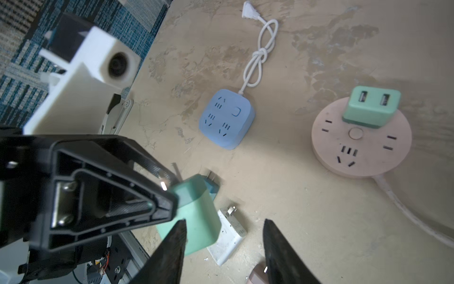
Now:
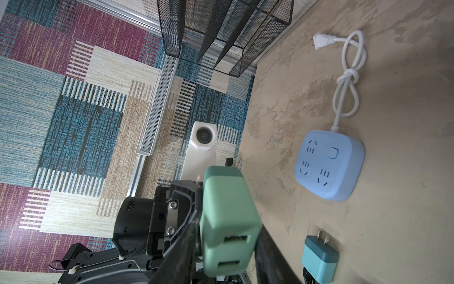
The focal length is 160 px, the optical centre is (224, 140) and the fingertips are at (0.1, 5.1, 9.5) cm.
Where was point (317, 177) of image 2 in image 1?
[219, 128]
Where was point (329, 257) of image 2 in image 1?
[213, 189]
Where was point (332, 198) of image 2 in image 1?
[226, 146]
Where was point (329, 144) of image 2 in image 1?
[235, 103]
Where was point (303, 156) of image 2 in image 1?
[210, 109]
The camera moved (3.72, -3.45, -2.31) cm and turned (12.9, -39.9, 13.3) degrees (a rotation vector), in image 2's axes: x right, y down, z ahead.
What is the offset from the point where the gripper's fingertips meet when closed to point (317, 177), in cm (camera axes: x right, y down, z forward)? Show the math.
In image 1: (219, 128)
Lens distortion: small
Without the rotation = (219, 128) rotated by (-12.9, 39.9, -13.3) degrees = (351, 153)
Disparity in x = 351 - 317 = 34 px
Pixels from centre = 351 - 224 = 127 px
Depth = (focal length * move right - pixels from centre * move ahead) / disparity = (160 * 3.72 - 127 * (-2.31)) / 34 = (595.2 - (-293.37)) / 34 = 888.57 / 34 = 26.1 cm
Right of the camera ≈ 15.3 cm
Down from the camera ≈ 5.6 cm
Offset = (right, down, depth) - fingertips = (15.3, 5.6, 26.1) - (0.1, 5.1, 9.5) = (15.2, 0.5, 16.6) cm
Between the fingers? no
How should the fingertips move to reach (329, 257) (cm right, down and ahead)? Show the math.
In image 1: (213, 189)
Lens distortion: small
Without the rotation = (213, 189) rotated by (-12.9, 39.9, -13.3) degrees = (371, 240)
Disparity in x = 371 - 329 = 42 px
Pixels from centre = 371 - 224 = 147 px
Depth = (focal length * move right - pixels from centre * move ahead) / disparity = (160 * 3.72 - 147 * (-2.31)) / 42 = (595.2 - (-339.57)) / 42 = 934.77 / 42 = 22.3 cm
Right of the camera ≈ 14.7 cm
Down from the camera ≈ 15.2 cm
Offset = (right, down, depth) - fingertips = (14.7, 15.2, 22.3) - (0.1, 5.1, 9.5) = (14.6, 10.1, 12.8) cm
Between the fingers? no
